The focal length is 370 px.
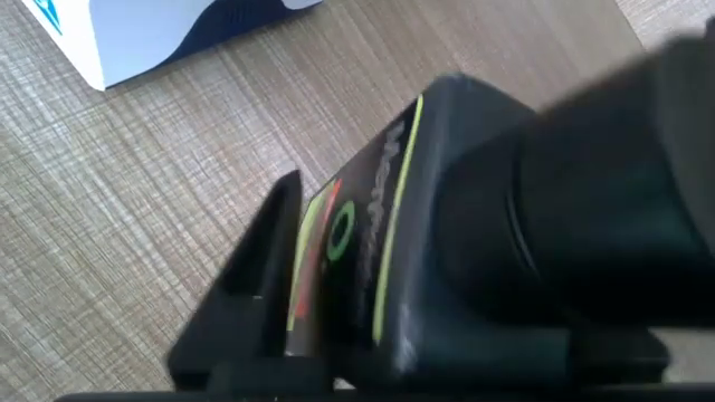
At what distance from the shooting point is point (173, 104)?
0.142m

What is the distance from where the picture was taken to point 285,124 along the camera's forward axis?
0.160 meters

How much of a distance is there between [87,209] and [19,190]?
0.063 ft

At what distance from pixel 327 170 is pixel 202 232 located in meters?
0.058

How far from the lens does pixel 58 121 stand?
12.5 centimetres

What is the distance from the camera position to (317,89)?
0.169 meters

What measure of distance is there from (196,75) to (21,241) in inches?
3.27

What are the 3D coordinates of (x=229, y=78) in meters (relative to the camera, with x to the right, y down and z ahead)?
(-0.054, -0.051, 0.154)

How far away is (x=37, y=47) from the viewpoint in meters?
0.126

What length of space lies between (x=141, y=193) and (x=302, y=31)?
3.99 inches

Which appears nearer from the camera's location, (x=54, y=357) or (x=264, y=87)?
(x=54, y=357)

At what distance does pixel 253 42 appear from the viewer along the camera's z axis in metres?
0.161

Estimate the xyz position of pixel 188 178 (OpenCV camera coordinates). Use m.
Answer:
(-0.065, -0.008, 0.139)

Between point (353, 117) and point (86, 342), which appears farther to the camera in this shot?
point (353, 117)

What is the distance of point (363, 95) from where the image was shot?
7.03 inches

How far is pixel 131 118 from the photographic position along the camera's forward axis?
0.443 feet

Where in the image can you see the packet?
[374, 235]
